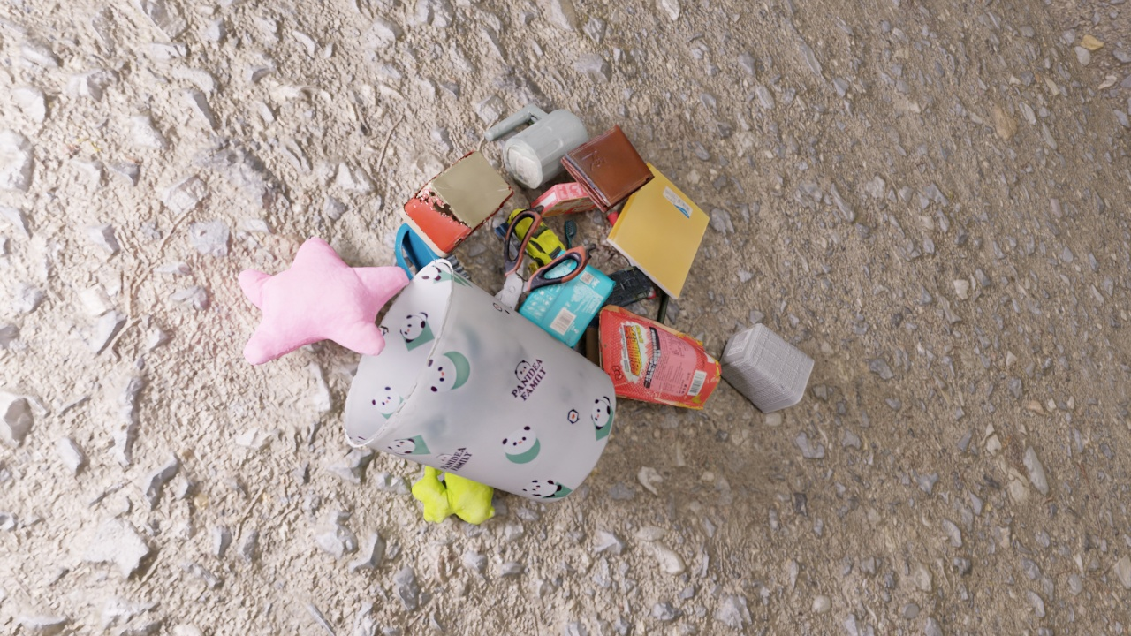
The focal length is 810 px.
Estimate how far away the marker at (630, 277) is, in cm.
125.0
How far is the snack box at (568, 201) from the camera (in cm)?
119.9
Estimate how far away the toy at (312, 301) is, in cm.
95.1
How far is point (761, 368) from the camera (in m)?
1.231
